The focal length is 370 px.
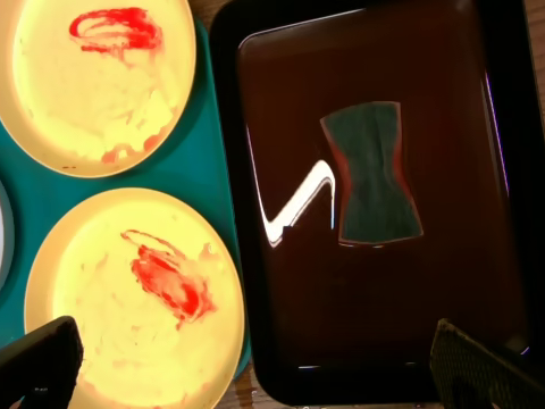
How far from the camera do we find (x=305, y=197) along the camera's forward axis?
0.892 ft

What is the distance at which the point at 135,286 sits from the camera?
29.0cm

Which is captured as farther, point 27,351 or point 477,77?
point 477,77

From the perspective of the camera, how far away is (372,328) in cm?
26.4

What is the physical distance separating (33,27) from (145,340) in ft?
0.89

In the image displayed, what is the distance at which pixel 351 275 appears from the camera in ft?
0.87

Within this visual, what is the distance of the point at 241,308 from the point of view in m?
0.26

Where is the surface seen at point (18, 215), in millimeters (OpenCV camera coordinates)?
(-229, 10, 320)

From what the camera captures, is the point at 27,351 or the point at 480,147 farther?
the point at 480,147

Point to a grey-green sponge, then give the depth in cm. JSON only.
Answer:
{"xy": [377, 172], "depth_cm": 26.1}

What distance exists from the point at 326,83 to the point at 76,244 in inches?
9.36

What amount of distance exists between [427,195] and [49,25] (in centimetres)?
32.5

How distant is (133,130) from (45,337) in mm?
241

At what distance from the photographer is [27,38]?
0.29m

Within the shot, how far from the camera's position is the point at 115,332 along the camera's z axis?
29.1cm

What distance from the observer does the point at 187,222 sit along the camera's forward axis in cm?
28.2

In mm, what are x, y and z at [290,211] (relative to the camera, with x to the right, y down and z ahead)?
(13, 6, 274)

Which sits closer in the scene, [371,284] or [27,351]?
[27,351]
